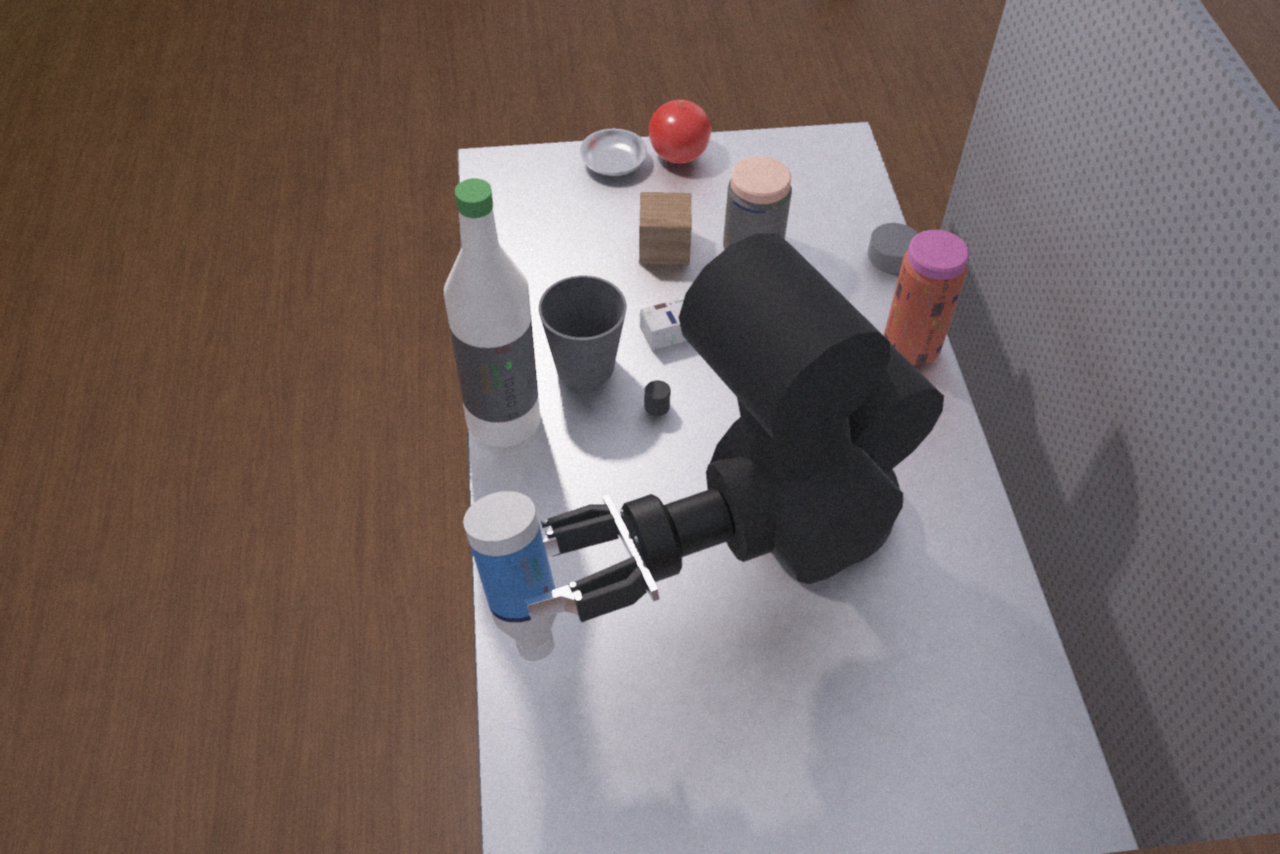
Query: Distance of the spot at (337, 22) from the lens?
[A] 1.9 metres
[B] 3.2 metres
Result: [B]
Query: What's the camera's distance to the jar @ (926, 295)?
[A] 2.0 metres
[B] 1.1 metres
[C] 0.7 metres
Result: [B]
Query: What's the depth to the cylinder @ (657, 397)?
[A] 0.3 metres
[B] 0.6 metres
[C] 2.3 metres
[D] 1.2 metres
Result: [D]
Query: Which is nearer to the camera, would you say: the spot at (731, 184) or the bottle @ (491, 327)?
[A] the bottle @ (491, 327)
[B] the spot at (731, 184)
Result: [A]
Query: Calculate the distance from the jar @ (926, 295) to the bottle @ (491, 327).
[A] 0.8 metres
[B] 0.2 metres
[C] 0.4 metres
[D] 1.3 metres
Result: [C]
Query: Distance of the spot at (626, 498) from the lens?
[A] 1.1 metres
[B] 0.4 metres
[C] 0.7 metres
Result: [A]
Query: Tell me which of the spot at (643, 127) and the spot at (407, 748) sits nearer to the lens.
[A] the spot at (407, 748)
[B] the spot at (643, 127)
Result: [A]
